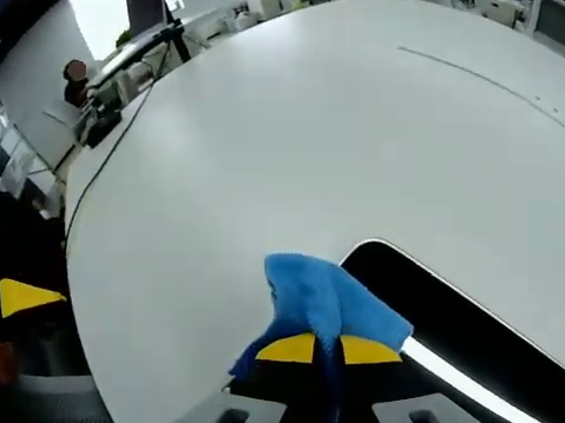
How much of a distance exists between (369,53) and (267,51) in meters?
0.193

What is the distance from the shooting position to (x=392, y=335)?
10.2 cm

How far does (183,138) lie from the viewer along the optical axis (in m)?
0.286

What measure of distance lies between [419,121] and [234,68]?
12.76 inches

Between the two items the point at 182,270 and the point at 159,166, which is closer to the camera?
the point at 182,270

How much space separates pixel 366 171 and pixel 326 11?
0.655m

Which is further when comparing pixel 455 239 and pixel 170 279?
pixel 170 279

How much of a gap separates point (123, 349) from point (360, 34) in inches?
22.16

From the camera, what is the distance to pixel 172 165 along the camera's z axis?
0.853 ft

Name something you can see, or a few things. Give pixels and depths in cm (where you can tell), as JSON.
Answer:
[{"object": "white bench", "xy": [314, 136], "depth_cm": 22.1}, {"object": "mirror", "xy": [479, 342]}]

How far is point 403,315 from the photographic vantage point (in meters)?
0.117

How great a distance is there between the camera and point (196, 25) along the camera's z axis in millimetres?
1664

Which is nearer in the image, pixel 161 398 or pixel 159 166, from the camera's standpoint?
pixel 161 398

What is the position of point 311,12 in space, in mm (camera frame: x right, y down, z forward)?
(61, -586, 555)

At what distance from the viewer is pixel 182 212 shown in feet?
0.701

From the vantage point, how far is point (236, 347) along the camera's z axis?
5.44 inches

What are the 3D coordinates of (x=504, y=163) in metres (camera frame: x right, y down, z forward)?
(0.191, -0.047, 0.151)

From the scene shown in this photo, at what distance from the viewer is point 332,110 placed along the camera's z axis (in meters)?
0.237
